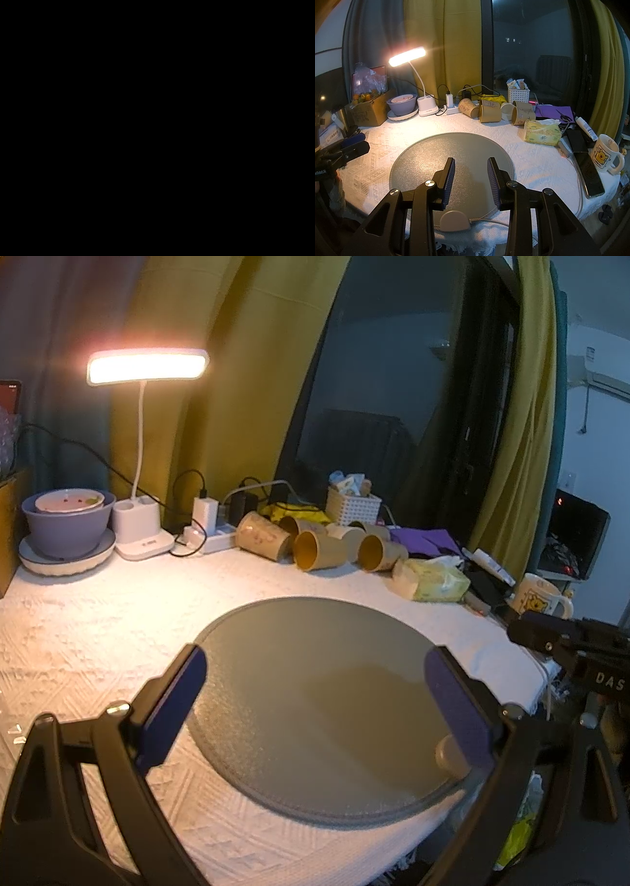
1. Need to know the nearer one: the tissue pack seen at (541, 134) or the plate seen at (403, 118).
The tissue pack
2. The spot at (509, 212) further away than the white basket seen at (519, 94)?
Nope
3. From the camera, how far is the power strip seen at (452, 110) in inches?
About 22 in
